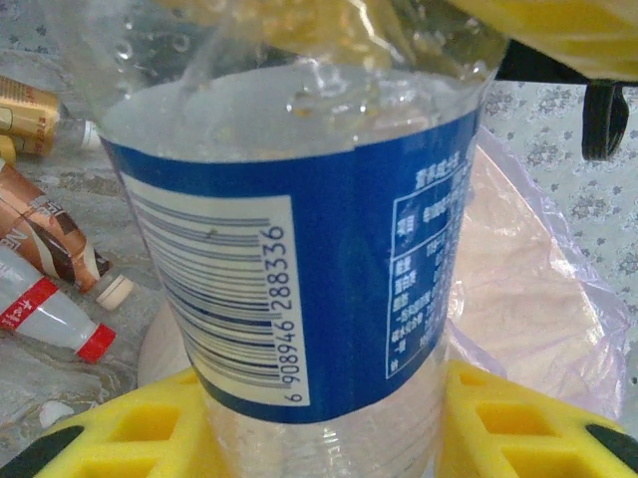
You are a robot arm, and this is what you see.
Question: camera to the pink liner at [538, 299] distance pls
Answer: The pink liner at [538, 299] sits about 31.0cm away.

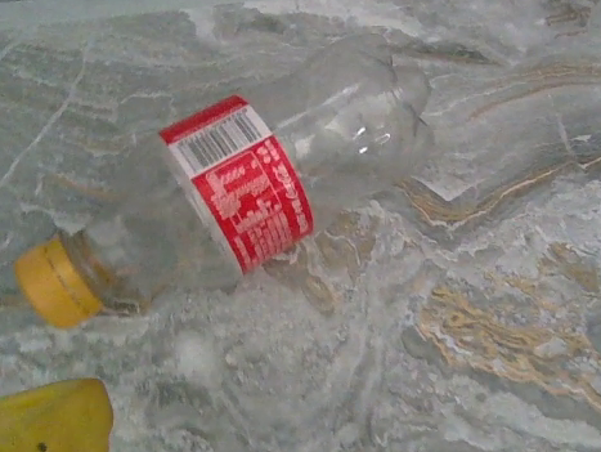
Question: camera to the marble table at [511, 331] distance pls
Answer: The marble table at [511, 331] sits about 22.5cm away.

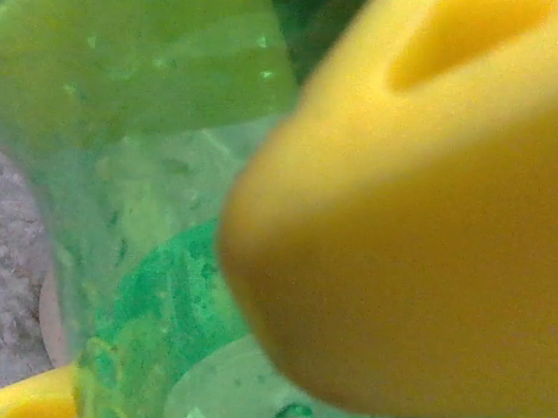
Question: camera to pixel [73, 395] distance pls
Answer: Pixel [73, 395] sits about 7.3cm away.

